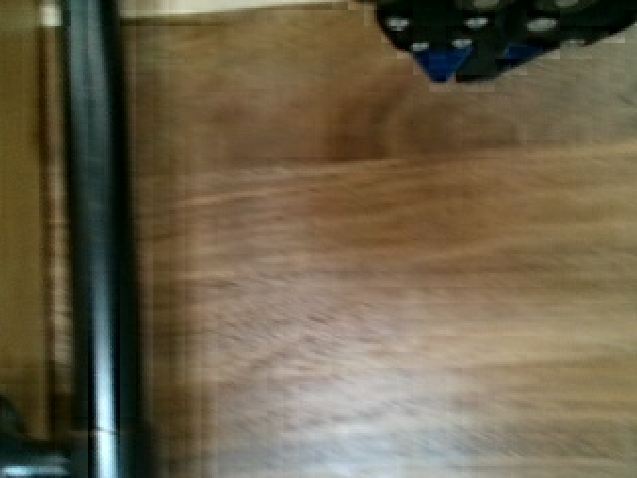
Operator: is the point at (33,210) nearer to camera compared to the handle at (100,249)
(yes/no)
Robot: No
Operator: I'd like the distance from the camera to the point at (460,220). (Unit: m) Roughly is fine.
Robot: Looks like 0.26 m.
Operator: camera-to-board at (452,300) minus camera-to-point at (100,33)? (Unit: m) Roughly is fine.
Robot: About 0.04 m.
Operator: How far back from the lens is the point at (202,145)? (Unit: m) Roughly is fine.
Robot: Depth: 0.27 m.
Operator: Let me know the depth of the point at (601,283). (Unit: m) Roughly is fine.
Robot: Somewhere near 0.25 m.
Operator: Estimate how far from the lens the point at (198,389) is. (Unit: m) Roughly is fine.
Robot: Its depth is about 0.25 m.
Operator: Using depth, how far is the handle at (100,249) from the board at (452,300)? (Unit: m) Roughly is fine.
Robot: The distance is about 0.13 m.
